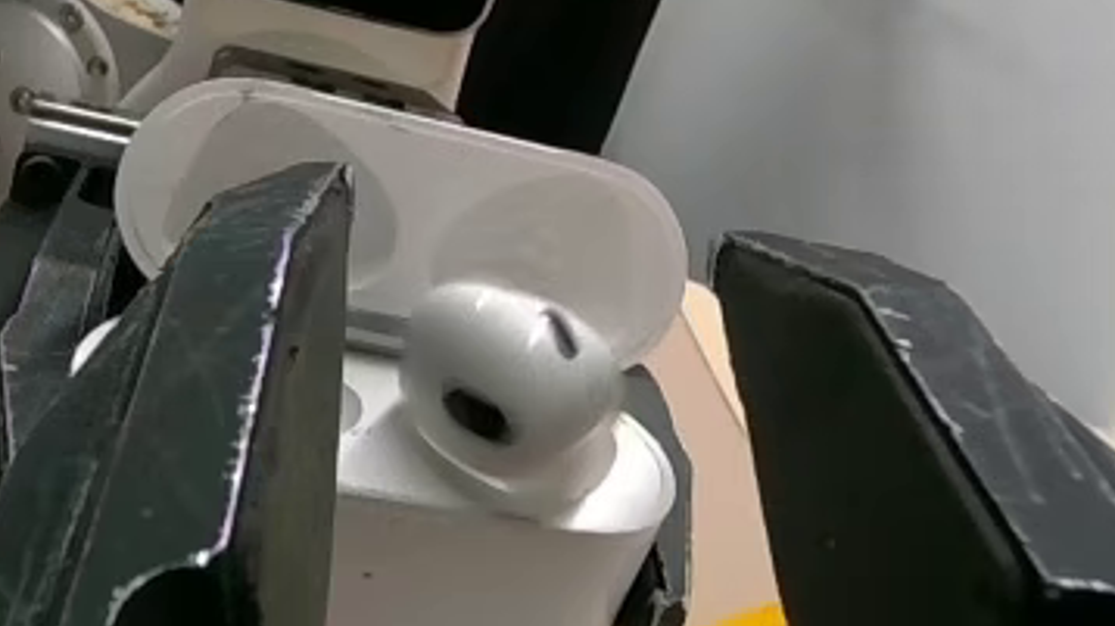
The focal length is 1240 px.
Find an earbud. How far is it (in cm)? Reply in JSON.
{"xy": [512, 381], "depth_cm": 10.3}
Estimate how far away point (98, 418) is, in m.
0.07
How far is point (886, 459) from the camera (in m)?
0.07
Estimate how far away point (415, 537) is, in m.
0.11
